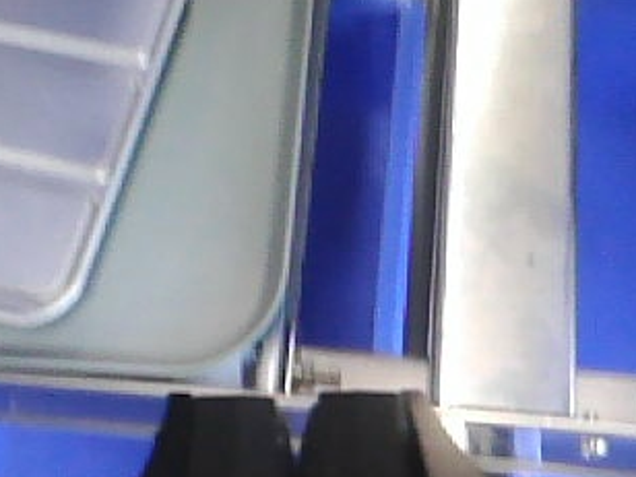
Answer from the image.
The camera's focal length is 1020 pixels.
How far from the camera would you say the steel side rail located at 513,96 is?
=> 12.6 inches
How far from the camera would you say the surface at 248,23 is?
=> 14.3 inches
Report the depth value at the surface at 430,467.
=> 3.8 inches
